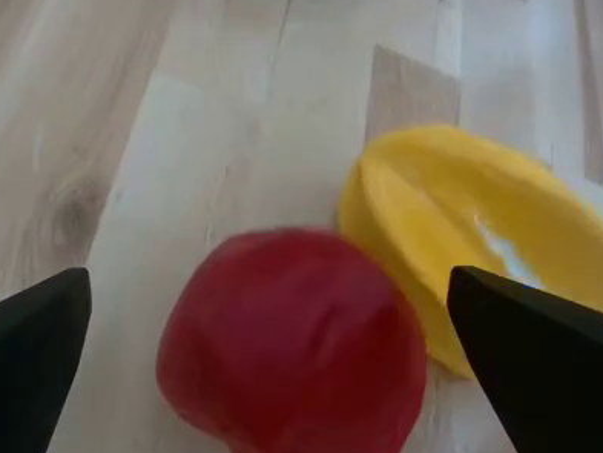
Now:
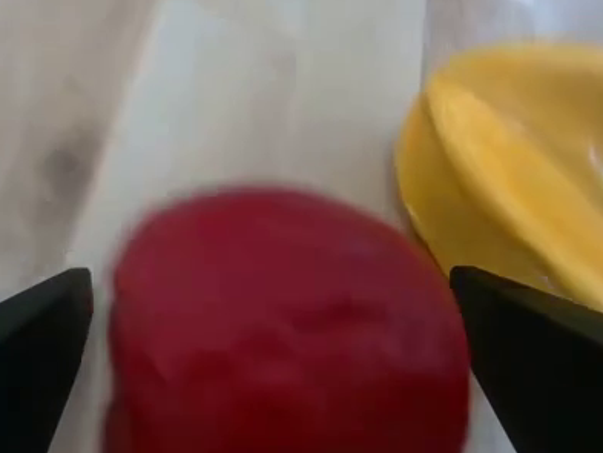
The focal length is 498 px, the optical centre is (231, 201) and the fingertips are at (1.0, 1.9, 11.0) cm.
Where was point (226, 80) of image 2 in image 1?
[204, 144]
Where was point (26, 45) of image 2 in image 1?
[43, 115]
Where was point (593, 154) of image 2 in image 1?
[476, 219]
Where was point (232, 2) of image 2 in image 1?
[210, 77]
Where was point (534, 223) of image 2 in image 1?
[434, 271]
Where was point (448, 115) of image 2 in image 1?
[374, 184]
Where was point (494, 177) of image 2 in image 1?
[405, 236]
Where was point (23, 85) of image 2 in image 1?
[40, 149]
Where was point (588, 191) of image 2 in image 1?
[474, 245]
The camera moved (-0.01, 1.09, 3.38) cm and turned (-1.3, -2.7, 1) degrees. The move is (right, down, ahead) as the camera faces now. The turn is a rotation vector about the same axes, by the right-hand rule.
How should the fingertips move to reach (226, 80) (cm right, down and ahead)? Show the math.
In image 1: (204, 144)
Lens distortion: small
Corrected for the turn = (204, 144) rotated by (1.3, 2.7, -1) degrees = (226, 133)
Disparity in y = 133 − 80 = 53 px
Pixels from centre = 133 − 201 = -68 px
Depth = (focal length × move down − pixels from centre × move ahead) / disparity = (498 × 1.09 − (-68) × 3.38) / 53 = (542.82 − (-229.84)) / 53 = 772.66 / 53 = 14.6 cm
Right of the camera = (x − centre x) × depth / focal length = (226 − 231) × 14.6 / 498 = -0.1 cm
Down from the camera = (y − centre y) × depth / focal length = (80 − 201) × 14.6 / 498 = -3.5 cm
From the fingertips = (right, down, depth) − fingertips = (-0.1, -3.5, 14.6) − (1.0, 1.9, 11.0) = (-1.1, -5.4, 3.6) cm
If I closed now, would that point be between the fingertips? no
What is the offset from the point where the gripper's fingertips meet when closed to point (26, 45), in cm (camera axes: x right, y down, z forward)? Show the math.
In image 1: (43, 115)
Lens distortion: small
Corrected for the turn = (43, 115) rotated by (1.3, 2.7, -1) degrees = (67, 108)
Disparity in y = 108 − 45 = 63 px
Pixels from centre = 108 − 201 = -93 px
Depth = (focal length × move down − pixels from centre × move ahead) / disparity = (498 × 1.09 − (-93) × 3.38) / 63 = (542.82 − (-314.34)) / 63 = 857.16 / 63 = 13.6 cm
Right of the camera = (x − centre x) × depth / focal length = (26 − 231) × 13.6 / 498 = -5.6 cm
Down from the camera = (y − centre y) × depth / focal length = (45 − 201) × 13.6 / 498 = -4.3 cm
From the fingertips = (right, down, depth) − fingertips = (-5.6, -4.3, 13.6) − (1.0, 1.9, 11.0) = (-6.6, -6.2, 2.6) cm
If I closed now, would that point be between the fingertips? no
